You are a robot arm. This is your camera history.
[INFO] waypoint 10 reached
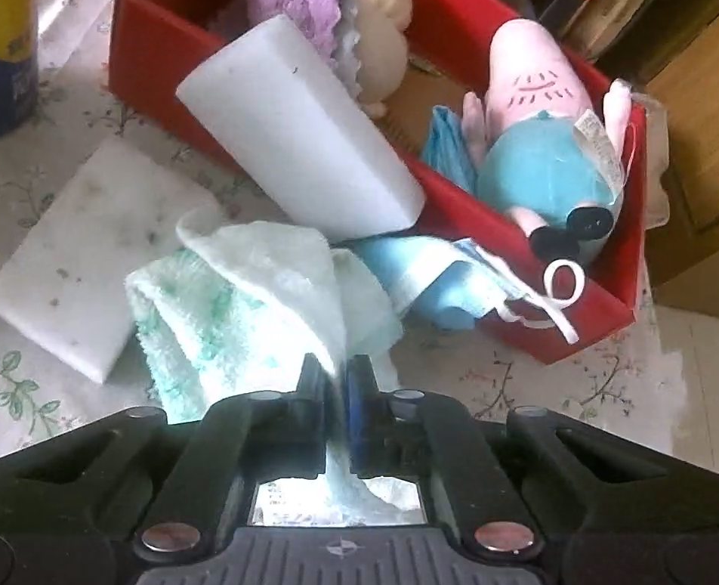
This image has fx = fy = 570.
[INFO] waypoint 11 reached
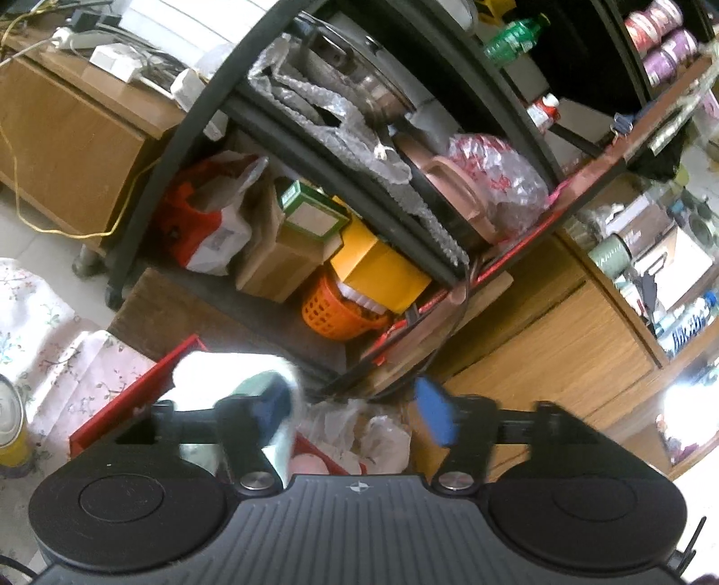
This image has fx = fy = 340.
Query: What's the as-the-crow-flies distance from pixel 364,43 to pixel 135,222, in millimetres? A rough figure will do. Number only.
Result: 472
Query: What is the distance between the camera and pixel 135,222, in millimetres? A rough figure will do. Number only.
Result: 459
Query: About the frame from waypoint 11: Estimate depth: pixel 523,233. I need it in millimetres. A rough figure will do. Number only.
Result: 548
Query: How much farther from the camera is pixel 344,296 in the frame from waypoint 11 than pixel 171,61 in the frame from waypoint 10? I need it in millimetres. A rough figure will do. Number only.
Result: 548
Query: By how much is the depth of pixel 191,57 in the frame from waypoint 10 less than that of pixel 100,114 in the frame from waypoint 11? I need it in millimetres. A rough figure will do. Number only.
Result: 110
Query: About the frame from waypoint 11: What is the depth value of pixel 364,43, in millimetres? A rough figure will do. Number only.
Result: 417
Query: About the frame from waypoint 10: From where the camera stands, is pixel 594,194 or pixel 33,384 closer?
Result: pixel 33,384
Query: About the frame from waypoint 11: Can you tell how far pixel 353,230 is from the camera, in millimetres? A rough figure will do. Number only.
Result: 676
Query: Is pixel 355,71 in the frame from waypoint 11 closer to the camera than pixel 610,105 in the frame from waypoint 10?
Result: No
